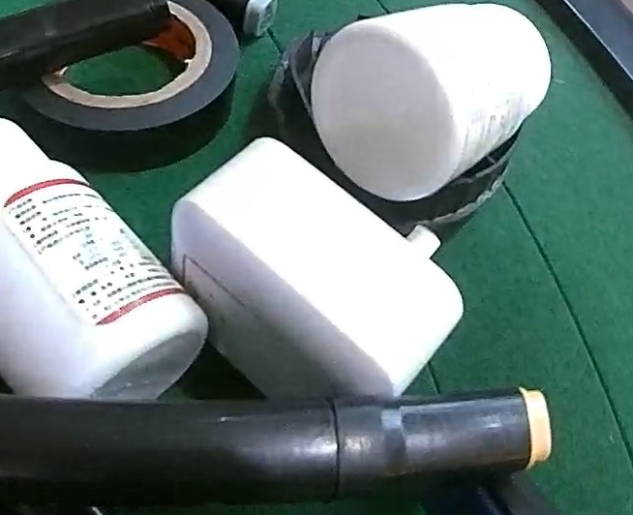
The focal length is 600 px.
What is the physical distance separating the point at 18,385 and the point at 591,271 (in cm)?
15.0

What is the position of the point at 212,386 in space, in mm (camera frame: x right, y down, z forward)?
(-21, 27, 120)

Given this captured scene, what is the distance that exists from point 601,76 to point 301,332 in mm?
192

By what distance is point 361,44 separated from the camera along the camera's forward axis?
10.1 cm

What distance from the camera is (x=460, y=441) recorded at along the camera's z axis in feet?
0.28

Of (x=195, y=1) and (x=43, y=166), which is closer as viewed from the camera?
(x=43, y=166)

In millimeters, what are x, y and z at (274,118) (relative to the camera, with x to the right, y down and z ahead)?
(-11, -38, 162)

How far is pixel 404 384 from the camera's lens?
9.0 centimetres

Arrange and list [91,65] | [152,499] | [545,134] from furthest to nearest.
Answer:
[545,134]
[91,65]
[152,499]

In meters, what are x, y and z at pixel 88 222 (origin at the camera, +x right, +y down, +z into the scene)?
(-0.038, -0.006, 0.094)

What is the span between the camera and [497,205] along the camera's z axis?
165mm

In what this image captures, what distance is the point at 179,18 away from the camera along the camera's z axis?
0.15 metres

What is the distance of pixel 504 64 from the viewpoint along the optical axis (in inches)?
4.40

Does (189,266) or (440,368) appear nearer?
(189,266)

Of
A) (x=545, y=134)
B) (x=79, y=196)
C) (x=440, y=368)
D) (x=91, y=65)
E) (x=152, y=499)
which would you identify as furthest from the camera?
(x=545, y=134)

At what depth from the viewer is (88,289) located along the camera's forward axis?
0.283 feet

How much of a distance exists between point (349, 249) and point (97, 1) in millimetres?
86

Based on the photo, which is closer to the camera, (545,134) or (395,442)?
(395,442)

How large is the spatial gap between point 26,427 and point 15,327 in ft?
0.07

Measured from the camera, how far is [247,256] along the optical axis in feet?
0.31

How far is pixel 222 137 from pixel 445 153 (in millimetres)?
73

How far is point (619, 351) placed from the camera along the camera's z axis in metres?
0.15

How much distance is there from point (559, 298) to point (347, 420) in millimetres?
96
